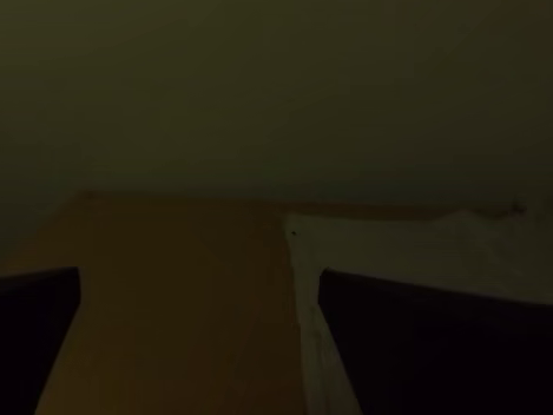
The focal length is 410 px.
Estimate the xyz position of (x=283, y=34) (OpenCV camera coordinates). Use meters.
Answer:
(0.016, -0.235, 0.525)

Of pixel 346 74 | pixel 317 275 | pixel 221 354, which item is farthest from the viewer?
pixel 346 74

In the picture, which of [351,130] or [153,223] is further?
[351,130]

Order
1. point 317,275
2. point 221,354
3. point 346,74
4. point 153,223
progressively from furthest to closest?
1. point 346,74
2. point 153,223
3. point 317,275
4. point 221,354

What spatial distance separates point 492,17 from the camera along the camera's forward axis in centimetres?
53.9

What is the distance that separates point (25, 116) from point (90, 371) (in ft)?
1.511

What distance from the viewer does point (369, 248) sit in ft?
1.491

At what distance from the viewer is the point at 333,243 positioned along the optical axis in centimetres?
45.9

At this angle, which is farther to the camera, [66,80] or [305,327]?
[66,80]

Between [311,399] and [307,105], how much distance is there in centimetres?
41.5

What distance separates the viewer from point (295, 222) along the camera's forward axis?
0.505 metres

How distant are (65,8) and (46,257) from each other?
14.32 inches

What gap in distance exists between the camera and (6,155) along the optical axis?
0.546 meters

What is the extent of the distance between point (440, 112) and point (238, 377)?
501 mm

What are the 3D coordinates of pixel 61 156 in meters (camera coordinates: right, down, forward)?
(-0.322, -0.075, 0.553)

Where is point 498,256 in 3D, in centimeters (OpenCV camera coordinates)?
(27.6, 6.4, 44.7)

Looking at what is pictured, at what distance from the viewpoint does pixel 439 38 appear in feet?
1.788

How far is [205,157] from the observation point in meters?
0.574

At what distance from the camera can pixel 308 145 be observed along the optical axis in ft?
1.911

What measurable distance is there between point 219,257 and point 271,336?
0.128 meters

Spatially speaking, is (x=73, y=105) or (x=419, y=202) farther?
(x=419, y=202)

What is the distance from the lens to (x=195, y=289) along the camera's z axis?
13.88 inches

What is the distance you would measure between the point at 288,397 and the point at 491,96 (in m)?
0.567
